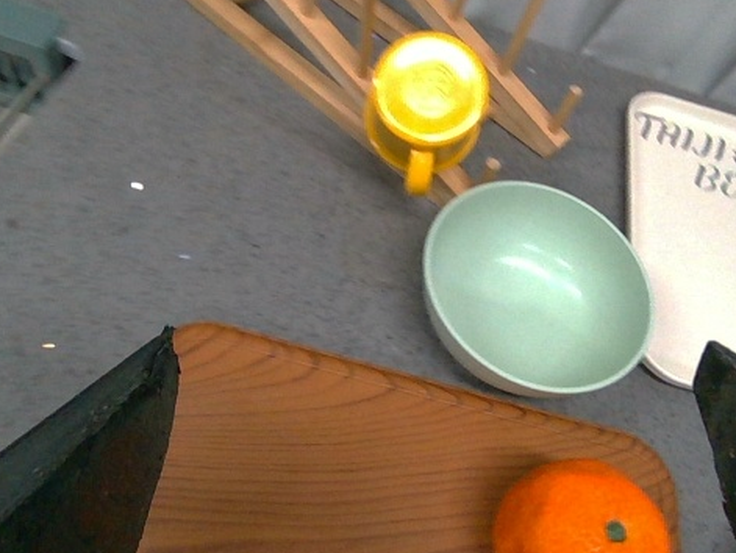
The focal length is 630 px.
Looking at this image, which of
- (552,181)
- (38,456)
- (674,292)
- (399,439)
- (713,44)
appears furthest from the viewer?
(713,44)

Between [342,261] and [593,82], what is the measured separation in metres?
0.313

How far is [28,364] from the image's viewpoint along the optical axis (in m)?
0.337

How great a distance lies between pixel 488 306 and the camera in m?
0.397

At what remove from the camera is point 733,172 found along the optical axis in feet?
1.702

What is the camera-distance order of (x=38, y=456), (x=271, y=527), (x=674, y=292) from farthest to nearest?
1. (x=674, y=292)
2. (x=271, y=527)
3. (x=38, y=456)

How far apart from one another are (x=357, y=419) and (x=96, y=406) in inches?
10.58

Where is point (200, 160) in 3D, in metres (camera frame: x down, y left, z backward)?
(-0.081, 0.116, -0.431)

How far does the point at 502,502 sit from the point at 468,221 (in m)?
0.164

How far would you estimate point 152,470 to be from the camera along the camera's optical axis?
9.3cm

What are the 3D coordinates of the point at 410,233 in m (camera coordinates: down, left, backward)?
(-0.030, -0.029, -0.427)

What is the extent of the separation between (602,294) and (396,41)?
282mm

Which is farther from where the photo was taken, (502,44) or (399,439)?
(502,44)

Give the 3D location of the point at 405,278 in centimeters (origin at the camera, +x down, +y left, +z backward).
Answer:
(0.1, -2.5, -40.7)

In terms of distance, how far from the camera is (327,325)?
1.247ft

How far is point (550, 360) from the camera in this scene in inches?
15.01

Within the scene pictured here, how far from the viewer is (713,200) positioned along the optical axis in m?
0.496

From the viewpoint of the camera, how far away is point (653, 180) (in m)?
0.495

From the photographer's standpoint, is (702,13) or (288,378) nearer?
(288,378)

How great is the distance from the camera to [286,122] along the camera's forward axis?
0.463m

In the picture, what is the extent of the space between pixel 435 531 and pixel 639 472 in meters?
0.125

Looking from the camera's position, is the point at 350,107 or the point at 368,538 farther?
the point at 350,107

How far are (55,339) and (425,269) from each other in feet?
0.683
